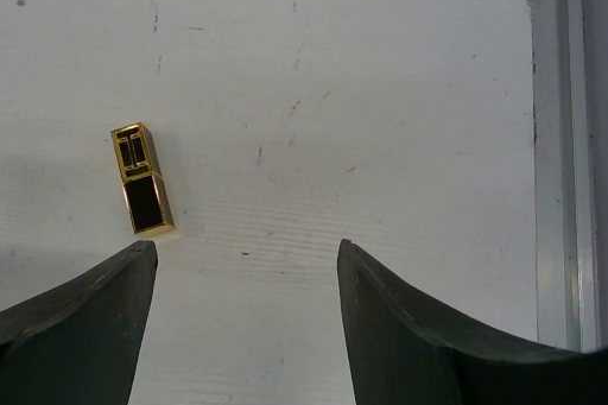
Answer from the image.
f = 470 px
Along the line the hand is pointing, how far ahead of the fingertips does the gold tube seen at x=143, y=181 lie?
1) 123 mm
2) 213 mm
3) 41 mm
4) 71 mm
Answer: 1)
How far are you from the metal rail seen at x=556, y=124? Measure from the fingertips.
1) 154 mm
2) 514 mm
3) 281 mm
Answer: 3)
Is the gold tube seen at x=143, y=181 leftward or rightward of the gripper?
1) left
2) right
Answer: 1)
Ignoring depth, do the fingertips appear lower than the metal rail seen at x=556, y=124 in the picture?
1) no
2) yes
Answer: 2)
